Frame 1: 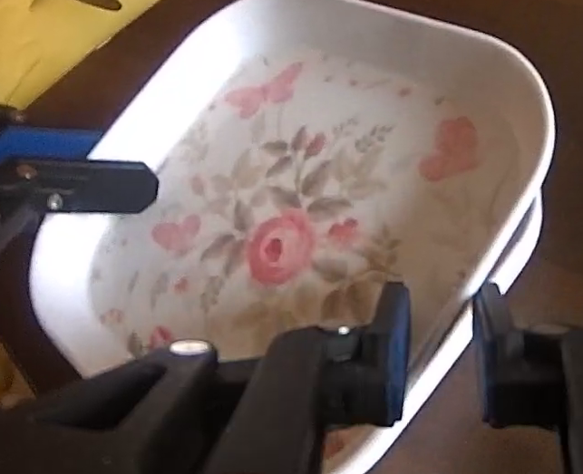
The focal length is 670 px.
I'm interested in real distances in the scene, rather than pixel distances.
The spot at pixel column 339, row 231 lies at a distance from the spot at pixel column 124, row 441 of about 10.9 cm.
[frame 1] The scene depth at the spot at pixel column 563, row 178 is 23.2 cm.
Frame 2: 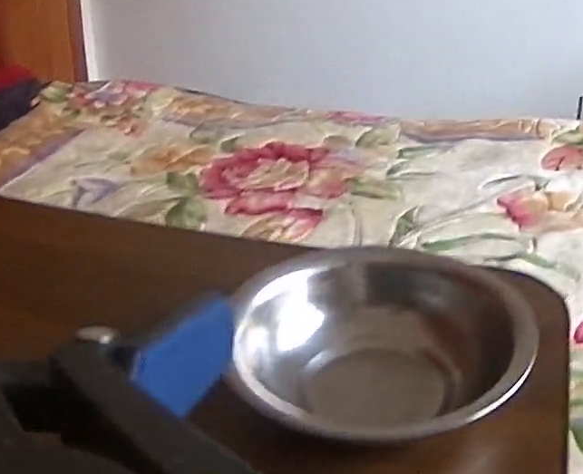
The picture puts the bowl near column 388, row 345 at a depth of 30.9 cm.
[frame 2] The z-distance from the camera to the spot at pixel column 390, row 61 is 201.4 cm.
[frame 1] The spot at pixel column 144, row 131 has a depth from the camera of 20.9 cm.
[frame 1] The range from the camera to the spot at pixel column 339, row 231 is 17.2 cm.
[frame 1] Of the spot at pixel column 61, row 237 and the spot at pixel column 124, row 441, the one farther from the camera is the spot at pixel column 61, row 237.
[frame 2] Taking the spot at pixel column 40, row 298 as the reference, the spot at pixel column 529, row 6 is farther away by 139.5 cm.
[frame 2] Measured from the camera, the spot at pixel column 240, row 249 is 41.2 cm away.
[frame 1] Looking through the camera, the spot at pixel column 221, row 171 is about 19.7 cm away.
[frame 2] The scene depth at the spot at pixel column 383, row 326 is 30.9 cm.
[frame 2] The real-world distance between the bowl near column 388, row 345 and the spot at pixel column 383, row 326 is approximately 0.9 cm.
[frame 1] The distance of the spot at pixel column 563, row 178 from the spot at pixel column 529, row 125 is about 9.0 cm.
